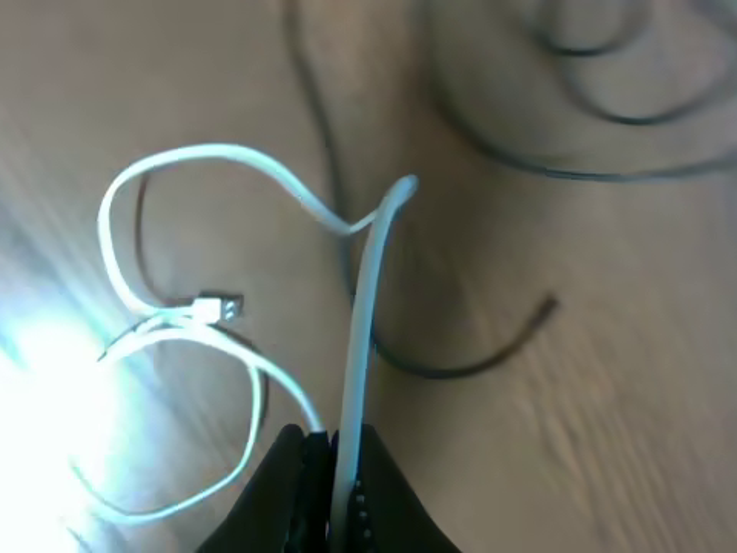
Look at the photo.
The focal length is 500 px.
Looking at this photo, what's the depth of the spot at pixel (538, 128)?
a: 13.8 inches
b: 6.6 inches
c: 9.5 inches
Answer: a
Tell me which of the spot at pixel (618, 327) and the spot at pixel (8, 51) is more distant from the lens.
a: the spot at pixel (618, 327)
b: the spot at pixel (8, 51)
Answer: a
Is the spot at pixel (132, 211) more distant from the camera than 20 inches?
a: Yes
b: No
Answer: b
